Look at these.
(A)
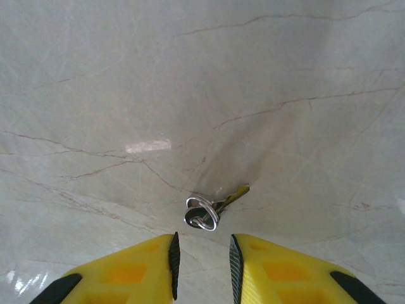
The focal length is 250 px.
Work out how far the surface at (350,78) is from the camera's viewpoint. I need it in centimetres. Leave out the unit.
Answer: 6.4
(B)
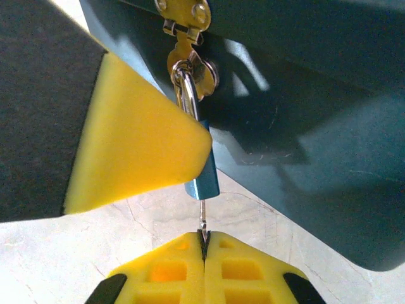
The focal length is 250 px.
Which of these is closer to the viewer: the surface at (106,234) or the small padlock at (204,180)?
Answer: small padlock at (204,180)
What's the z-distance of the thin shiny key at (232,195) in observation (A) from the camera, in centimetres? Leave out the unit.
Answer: 9.1
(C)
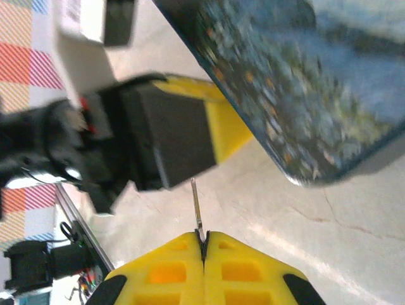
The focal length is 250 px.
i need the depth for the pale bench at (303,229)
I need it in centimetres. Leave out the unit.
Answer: 17.1
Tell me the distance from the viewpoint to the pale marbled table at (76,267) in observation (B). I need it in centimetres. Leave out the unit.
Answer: 20.4
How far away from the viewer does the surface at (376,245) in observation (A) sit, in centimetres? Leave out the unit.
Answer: 8.8
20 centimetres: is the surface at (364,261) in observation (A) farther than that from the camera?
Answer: No
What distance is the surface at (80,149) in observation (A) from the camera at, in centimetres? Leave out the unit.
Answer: 9.7
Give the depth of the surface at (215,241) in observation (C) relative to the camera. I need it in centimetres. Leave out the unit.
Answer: 8.2
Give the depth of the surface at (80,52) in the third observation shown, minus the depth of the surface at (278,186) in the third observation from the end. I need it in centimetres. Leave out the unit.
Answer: 5.2
